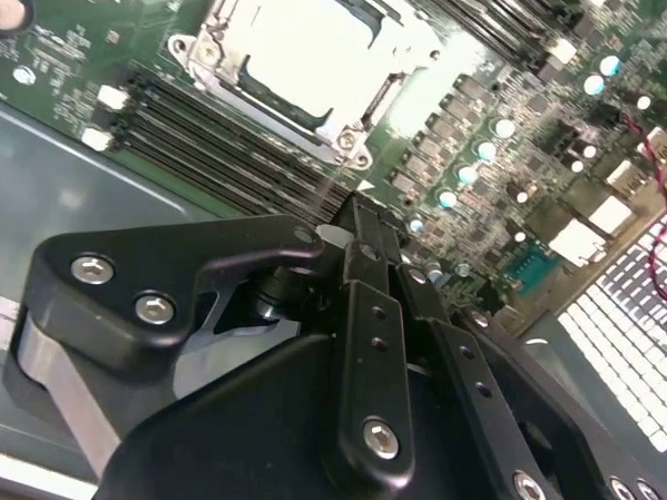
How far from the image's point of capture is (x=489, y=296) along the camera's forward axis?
0.243 m

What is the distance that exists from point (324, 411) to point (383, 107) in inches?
6.20

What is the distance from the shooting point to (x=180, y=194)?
0.219 meters

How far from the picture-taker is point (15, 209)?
0.709 ft

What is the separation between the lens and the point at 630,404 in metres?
0.167

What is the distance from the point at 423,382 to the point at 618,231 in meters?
0.165

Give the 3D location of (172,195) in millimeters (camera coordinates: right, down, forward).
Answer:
(-80, -27, 217)

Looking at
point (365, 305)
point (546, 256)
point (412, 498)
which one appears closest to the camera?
point (412, 498)

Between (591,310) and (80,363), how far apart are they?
207 mm

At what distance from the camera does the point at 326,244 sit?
0.411ft

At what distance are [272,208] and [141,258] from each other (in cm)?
14.5

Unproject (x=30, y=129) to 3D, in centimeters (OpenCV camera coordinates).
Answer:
(-13.6, -5.4, 19.6)

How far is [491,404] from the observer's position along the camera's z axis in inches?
3.25

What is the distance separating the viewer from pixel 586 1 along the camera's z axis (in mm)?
169

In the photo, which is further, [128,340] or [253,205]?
[253,205]

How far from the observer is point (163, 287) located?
7.6 centimetres

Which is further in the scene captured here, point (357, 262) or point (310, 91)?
point (310, 91)

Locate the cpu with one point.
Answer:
[297, 42]
